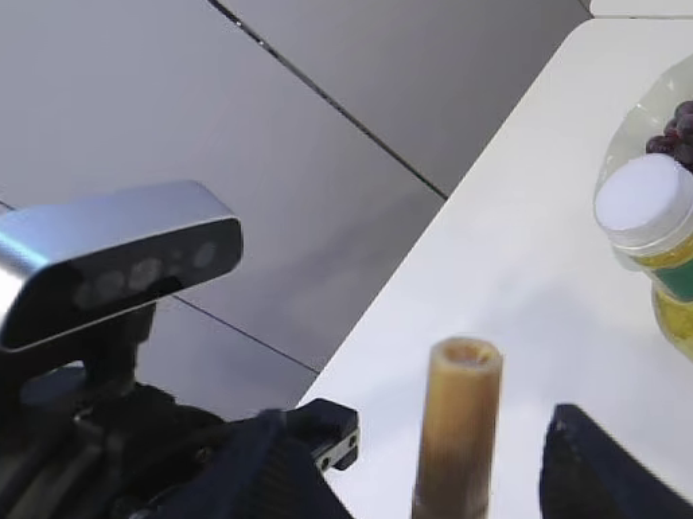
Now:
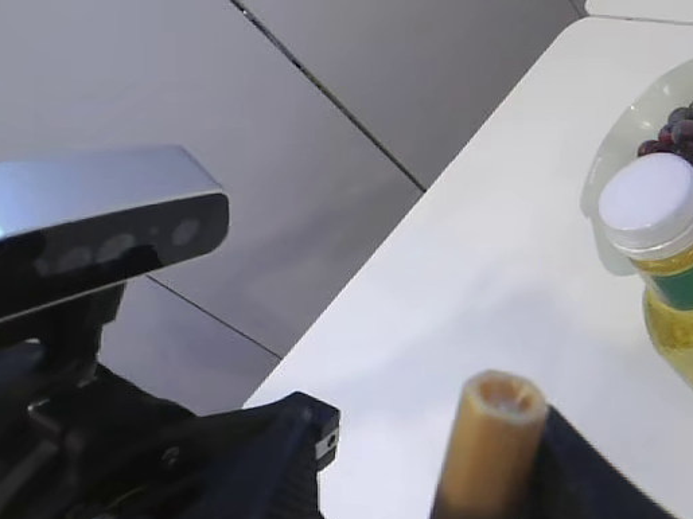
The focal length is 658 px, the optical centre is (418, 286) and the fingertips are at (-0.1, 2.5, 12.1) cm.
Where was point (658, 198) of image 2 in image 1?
[650, 197]
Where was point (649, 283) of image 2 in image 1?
[652, 277]
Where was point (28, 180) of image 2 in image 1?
[64, 218]
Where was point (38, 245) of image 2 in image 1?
[75, 272]
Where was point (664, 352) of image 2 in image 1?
[676, 343]
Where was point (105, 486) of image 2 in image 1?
[142, 482]
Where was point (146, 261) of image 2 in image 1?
[171, 283]
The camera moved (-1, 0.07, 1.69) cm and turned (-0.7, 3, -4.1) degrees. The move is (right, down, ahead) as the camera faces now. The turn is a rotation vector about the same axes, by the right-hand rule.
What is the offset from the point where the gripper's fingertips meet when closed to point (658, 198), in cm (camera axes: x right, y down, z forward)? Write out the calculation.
Match in image 1: (650, 197)
Lens distortion: small
With the camera's turn undone = (650, 197) rotated by (0.7, -3, 4.1) degrees = (618, 206)
Disparity in x = 618 − 658 = -40 px
Pixels from centre = 618 − 418 = 200 px
Depth = (focal length × move right − pixels from centre × move ahead) ÷ disparity = (658 × (-1) − 200 × 1.69) ÷ (-40) = (-658 − 338) ÷ (-40) = -996 ÷ (-40) = 24.9 cm
Right of the camera = (x − centre x) × depth ÷ focal length = (658 − 418) × 24.9 ÷ 658 = 9.1 cm
Down from the camera = (y − centre y) × depth ÷ focal length = (198 − 286) × 24.9 ÷ 658 = -3.3 cm
From the fingertips = (right, down, depth) − fingertips = (9.1, -3.3, 24.9) − (-0.1, 2.5, 12.1) = (9.2, -5.8, 12.8) cm
Between the fingers? no
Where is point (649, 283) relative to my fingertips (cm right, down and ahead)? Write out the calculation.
Match in image 1: (652, 277)
Lens distortion: small
With the camera's turn undone = (652, 277) rotated by (0.7, -3, 4.1) degrees = (614, 284)
Disparity in x = 614 − 649 = -35 px
Pixels from centre = 614 − 418 = 196 px
Depth = (focal length × move right − pixels from centre × move ahead) ÷ disparity = (658 × (-1) − 196 × 1.69) ÷ (-35) = (-658 − 331.24) ÷ (-35) = -989.24 ÷ (-35) = 28.3 cm
Right of the camera = (x − centre x) × depth ÷ focal length = (649 − 418) × 28.3 ÷ 658 = 9.9 cm
Down from the camera = (y − centre y) × depth ÷ focal length = (283 − 286) × 28.3 ÷ 658 = -0.1 cm
From the fingertips = (right, down, depth) − fingertips = (9.9, -0.1, 28.3) − (-0.1, 2.5, 12.1) = (10.0, -2.6, 16.2) cm
Between the fingers? no
